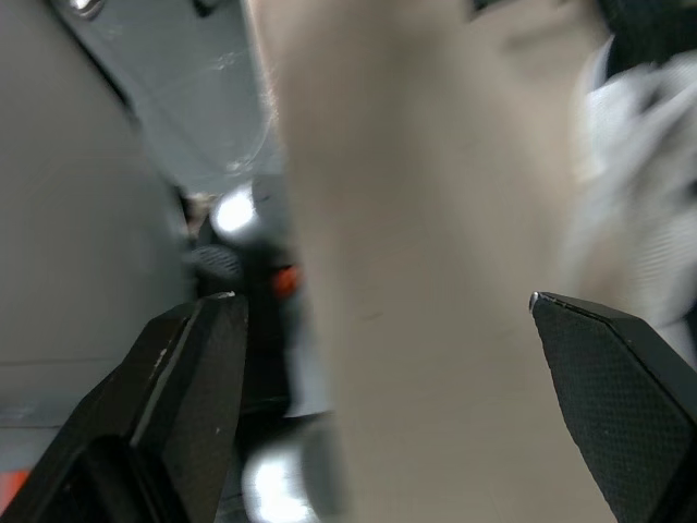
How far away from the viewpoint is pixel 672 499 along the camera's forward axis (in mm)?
61

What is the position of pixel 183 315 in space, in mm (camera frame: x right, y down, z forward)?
(-30, 9, 77)

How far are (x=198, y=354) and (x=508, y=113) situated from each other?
8.20 inches

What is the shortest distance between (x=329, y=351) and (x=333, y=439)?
3.8cm

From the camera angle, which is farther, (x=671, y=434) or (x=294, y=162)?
(x=294, y=162)

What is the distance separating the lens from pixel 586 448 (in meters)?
0.081

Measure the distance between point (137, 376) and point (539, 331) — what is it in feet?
0.277

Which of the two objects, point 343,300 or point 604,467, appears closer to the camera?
point 604,467

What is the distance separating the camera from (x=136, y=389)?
6.1 cm

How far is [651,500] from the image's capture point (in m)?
0.063

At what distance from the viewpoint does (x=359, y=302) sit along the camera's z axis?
20.1 centimetres

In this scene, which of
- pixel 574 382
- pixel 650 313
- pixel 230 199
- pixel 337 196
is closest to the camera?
pixel 574 382

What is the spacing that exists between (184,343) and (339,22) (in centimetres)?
27.6

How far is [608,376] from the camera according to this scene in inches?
2.88

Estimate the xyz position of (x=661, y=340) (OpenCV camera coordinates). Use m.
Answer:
(0.052, 0.012, 0.069)

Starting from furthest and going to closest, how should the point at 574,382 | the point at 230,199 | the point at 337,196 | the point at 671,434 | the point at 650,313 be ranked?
the point at 230,199 > the point at 337,196 > the point at 650,313 > the point at 574,382 > the point at 671,434

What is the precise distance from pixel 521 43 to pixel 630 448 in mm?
234

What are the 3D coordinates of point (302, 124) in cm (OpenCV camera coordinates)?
(-2.8, -8.5, 25.7)

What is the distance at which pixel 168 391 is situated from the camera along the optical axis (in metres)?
0.061

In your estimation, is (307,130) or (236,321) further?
(307,130)

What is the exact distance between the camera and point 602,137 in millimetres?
189

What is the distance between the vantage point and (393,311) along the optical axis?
0.194m

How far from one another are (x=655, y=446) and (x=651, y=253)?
5.20 inches
